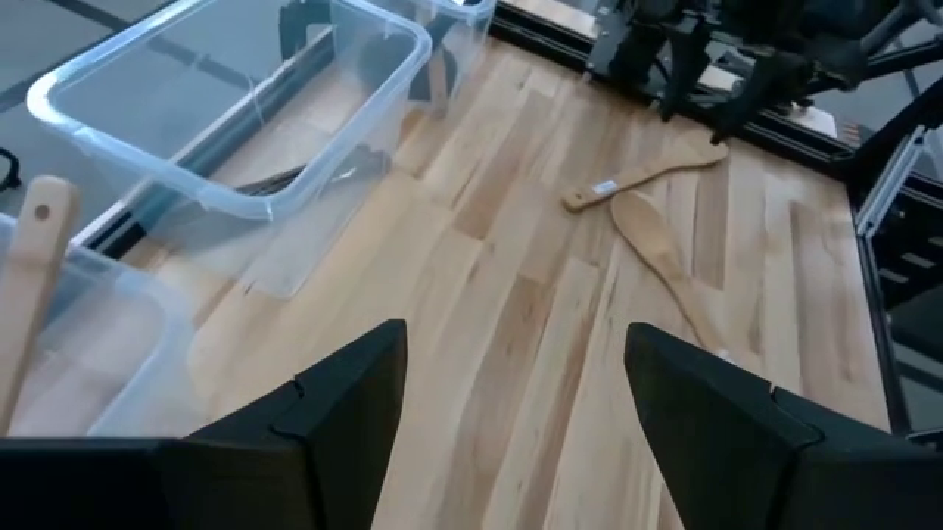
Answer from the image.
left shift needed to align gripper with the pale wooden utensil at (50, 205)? yes
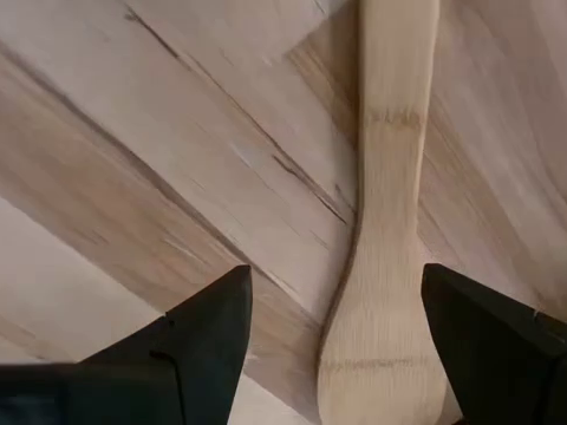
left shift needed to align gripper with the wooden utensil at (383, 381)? no
